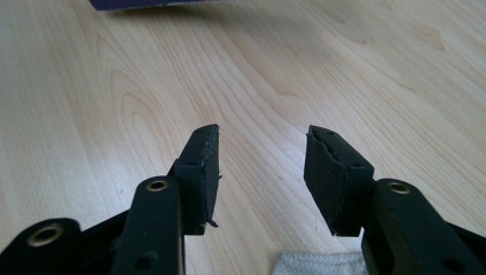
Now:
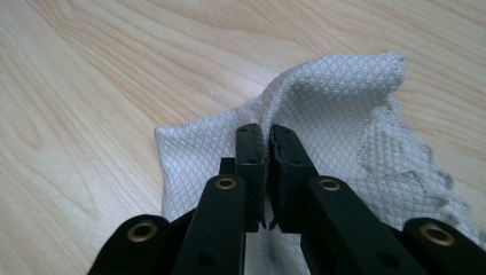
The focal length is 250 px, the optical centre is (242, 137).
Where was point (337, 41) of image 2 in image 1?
hidden
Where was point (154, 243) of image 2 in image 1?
on the gripper
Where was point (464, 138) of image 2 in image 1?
out of view
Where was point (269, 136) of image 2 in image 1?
on the gripper
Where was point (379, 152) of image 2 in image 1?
out of view
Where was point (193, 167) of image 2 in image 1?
out of view
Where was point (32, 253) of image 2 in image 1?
out of view
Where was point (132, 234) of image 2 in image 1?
on the gripper
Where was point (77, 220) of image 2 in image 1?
out of view
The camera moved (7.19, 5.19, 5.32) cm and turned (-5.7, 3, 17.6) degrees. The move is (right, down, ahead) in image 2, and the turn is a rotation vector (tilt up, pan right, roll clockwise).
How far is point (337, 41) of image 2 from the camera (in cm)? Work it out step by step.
In image 1: hidden, so can't triangulate
Depth by eye ≈ 13.7 cm
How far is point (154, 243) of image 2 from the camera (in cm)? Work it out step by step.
In image 1: it moves with the camera, so can't triangulate
Depth by eye ≈ 5.4 cm
